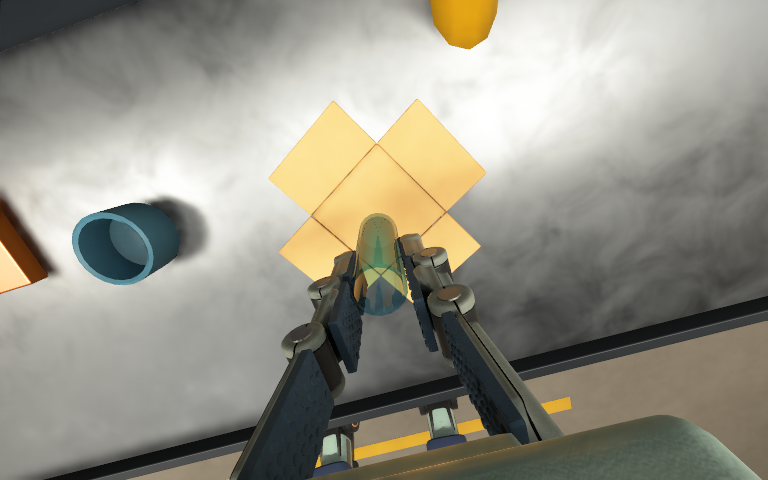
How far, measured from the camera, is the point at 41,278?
0.310 metres

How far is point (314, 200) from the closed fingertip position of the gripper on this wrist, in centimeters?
15.0

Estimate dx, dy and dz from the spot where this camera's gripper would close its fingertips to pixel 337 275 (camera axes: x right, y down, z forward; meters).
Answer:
(-0.022, -0.002, -0.013)

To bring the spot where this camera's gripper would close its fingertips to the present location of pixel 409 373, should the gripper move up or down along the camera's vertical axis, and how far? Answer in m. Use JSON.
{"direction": "down", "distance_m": 0.132}

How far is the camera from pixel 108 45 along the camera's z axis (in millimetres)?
255

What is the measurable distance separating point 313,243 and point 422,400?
0.690 ft

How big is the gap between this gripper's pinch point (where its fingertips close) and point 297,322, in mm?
205

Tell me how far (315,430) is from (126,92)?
0.315 metres

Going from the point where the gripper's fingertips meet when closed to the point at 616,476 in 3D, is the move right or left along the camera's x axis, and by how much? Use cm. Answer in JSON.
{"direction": "right", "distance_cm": 2.6}

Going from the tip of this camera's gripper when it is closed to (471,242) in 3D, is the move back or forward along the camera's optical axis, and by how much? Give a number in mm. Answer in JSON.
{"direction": "forward", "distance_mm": 140}

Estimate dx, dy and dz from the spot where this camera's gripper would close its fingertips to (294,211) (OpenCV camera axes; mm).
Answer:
(-84, -47, 132)

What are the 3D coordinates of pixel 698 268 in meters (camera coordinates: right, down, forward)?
(0.323, 0.029, 0.328)

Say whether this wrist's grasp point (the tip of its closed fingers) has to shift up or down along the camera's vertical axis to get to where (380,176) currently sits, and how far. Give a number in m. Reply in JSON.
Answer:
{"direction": "up", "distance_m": 0.077}

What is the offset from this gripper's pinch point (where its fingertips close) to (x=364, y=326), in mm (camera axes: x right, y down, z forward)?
(-20, 73, 174)

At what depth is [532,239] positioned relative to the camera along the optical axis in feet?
1.032

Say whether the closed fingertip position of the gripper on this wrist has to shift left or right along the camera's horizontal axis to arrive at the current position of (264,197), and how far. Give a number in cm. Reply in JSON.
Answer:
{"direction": "left", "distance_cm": 11.0}

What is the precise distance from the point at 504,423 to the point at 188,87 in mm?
320

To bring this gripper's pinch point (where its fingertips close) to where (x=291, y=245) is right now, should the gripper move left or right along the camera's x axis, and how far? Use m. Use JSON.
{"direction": "left", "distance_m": 0.088}

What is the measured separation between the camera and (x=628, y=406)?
141.8 cm

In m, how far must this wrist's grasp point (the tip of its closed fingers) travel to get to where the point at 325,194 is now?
0.147
